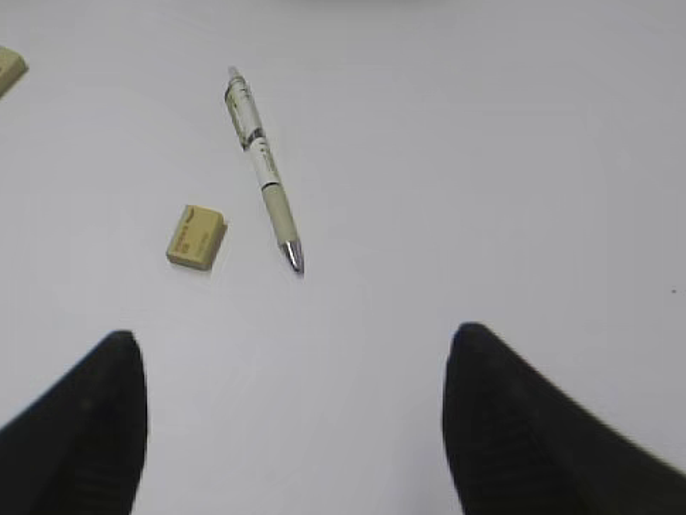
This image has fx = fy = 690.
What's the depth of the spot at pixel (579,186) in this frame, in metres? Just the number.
0.400
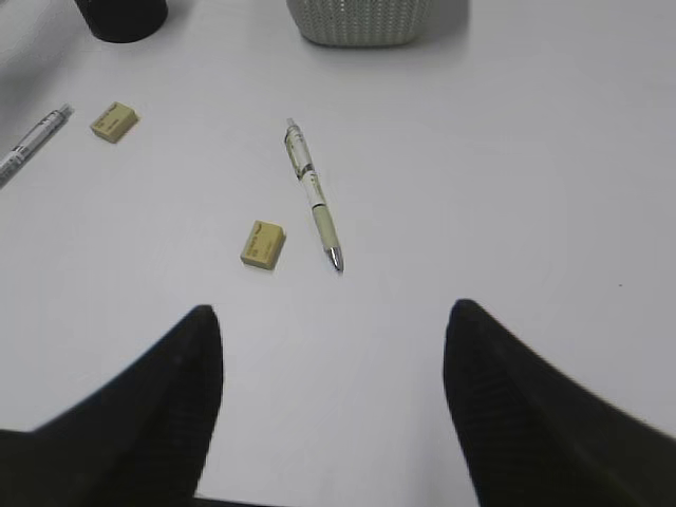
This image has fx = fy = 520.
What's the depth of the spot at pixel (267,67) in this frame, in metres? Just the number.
0.476
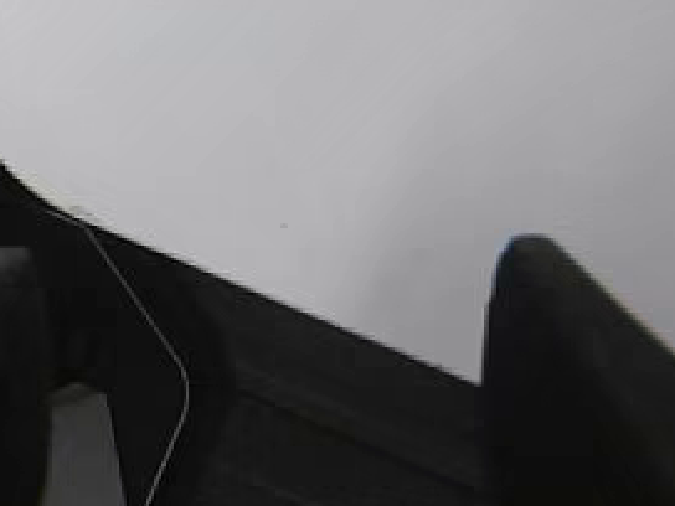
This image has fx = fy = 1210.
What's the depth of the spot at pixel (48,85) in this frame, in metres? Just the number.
0.274
